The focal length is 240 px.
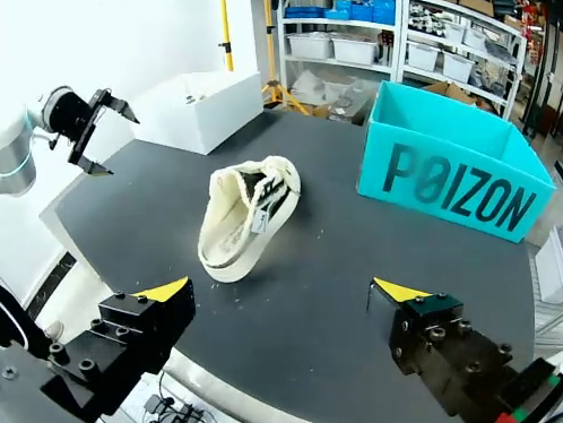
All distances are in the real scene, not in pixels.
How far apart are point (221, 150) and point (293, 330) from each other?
471 millimetres

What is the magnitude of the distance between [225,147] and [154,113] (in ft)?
0.786

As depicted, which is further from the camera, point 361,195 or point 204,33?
point 204,33

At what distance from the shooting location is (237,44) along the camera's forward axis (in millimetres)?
1969

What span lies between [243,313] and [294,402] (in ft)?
0.457

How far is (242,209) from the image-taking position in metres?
0.393

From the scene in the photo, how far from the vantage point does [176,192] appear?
0.487 metres

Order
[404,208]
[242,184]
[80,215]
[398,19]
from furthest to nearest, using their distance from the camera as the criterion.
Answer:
[398,19], [80,215], [404,208], [242,184]

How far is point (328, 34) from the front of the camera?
1.896 metres

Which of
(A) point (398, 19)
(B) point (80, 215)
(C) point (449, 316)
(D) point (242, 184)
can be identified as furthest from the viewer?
(A) point (398, 19)

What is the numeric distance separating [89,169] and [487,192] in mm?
651

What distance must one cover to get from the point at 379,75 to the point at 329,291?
2.436m

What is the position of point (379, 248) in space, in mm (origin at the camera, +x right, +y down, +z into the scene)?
(156, 60, 357)

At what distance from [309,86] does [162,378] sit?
289.1cm

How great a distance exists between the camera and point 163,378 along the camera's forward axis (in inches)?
28.04

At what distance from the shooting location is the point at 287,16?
6.165ft

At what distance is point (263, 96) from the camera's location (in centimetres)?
238.1

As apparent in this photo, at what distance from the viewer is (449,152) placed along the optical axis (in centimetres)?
29.6

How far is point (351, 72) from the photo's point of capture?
2.146 metres

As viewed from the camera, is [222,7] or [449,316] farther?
[222,7]

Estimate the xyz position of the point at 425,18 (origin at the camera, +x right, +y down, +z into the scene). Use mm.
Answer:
(1242, -1629, 1239)

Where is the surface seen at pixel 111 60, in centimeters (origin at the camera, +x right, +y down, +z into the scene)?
(-112.9, -97.2, 102.5)

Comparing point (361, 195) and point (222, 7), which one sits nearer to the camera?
point (361, 195)
